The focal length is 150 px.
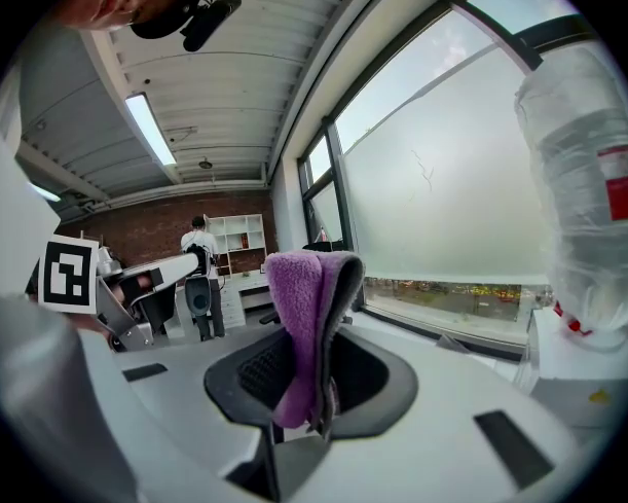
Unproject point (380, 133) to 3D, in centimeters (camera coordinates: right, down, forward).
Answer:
(53.0, -93.3, 99.0)

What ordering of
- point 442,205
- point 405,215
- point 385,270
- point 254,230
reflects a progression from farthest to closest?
1. point 254,230
2. point 385,270
3. point 405,215
4. point 442,205

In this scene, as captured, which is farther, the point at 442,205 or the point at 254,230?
the point at 254,230

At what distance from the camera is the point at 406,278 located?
104.7 cm

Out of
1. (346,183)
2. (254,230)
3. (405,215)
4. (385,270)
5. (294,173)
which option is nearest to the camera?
(405,215)

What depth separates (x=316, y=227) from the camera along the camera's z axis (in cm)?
235.7

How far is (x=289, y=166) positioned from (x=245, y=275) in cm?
209.3

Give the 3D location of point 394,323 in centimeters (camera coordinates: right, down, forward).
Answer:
(65.0, 58.6, 111.4)

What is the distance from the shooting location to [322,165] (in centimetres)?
193.4

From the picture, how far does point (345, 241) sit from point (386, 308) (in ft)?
2.445

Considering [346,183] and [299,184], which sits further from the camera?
[299,184]

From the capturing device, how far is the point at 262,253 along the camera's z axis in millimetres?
3076

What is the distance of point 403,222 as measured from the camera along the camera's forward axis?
1005mm

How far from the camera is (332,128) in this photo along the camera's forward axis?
146.2cm

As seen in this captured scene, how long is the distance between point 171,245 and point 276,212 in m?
2.191

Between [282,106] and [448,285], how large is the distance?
2.431m

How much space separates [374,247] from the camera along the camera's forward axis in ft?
4.282

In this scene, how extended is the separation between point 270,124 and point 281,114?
0.236 meters

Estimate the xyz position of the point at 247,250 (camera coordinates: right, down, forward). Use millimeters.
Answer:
(-1332, -19, 2941)

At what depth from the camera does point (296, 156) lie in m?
2.243

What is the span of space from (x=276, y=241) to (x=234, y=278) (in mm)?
1161

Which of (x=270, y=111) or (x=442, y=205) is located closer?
(x=442, y=205)

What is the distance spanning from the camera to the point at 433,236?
2.686ft
